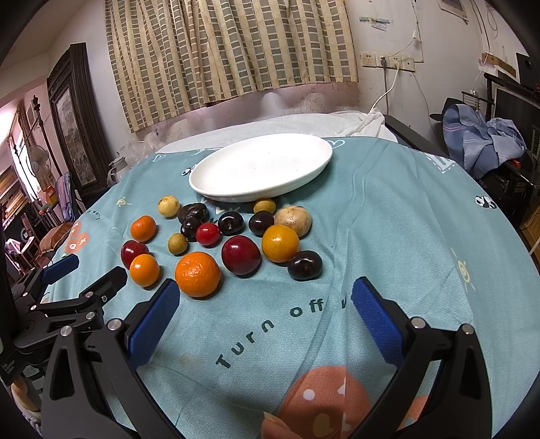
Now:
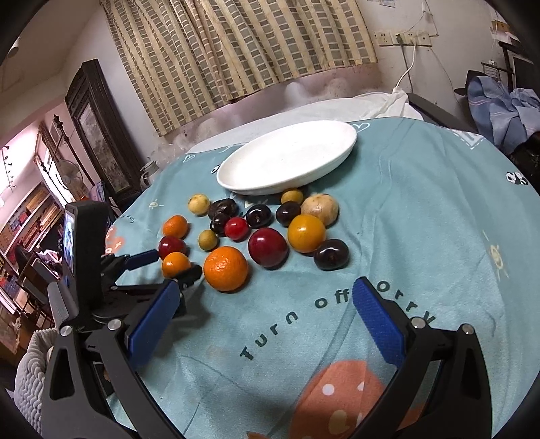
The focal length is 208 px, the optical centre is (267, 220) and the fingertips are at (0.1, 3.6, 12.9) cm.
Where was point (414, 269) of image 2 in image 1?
[385, 280]
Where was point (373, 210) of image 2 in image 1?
[346, 225]
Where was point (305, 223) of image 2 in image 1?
[281, 234]
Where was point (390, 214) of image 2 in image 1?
[363, 229]
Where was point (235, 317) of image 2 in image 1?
[208, 325]
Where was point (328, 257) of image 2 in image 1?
[302, 268]
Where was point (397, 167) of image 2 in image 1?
[370, 185]
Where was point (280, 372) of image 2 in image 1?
[259, 380]
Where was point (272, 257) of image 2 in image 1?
[245, 265]
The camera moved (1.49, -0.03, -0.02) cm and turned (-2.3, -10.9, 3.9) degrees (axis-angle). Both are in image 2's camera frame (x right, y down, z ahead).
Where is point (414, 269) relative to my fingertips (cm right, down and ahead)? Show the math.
Same point in image 1: (385, 280)
Lens distortion: too large to triangulate
Depth by eye ≈ 12.6 cm
Right of the camera ≈ 11.2 cm
Down from the camera ≈ 3.7 cm
Offset = (right, down, depth) - fingertips = (11.2, 3.7, 12.6) - (0.1, 3.6, 12.9) = (11.1, 0.1, -0.3) cm
Between the fingers? no
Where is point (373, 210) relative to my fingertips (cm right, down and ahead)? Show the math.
Same point in image 1: (346, 225)
Lens distortion: too large to triangulate
Depth by eye ≈ 19.1 cm
Right of the camera ≈ 10.7 cm
Down from the camera ≈ -1.0 cm
Offset = (right, down, depth) - fingertips = (10.7, -1.0, 19.1) - (0.1, 3.6, 12.9) = (10.6, -4.6, 6.2) cm
Between the fingers? no
